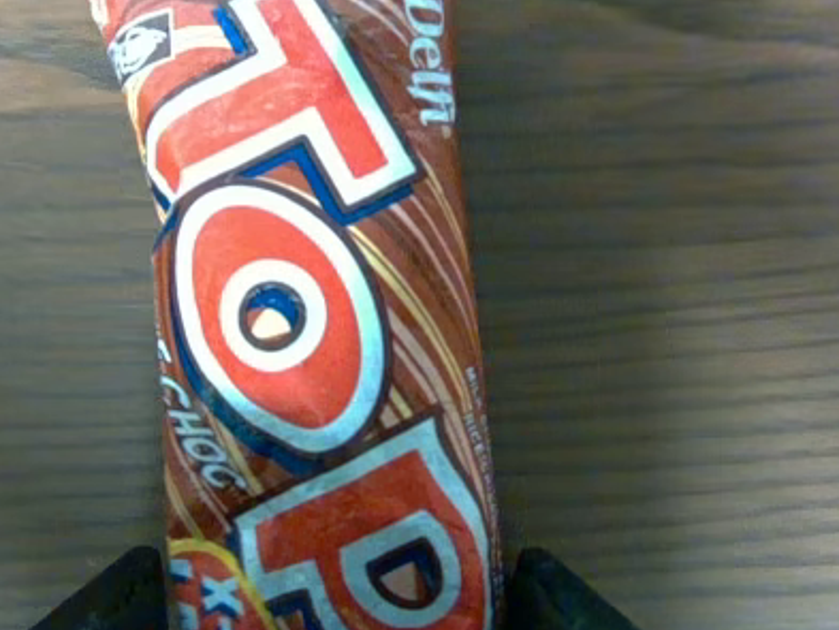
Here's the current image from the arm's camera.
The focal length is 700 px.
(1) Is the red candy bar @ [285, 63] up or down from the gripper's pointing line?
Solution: up
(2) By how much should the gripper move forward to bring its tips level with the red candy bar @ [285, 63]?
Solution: 0.6 inches
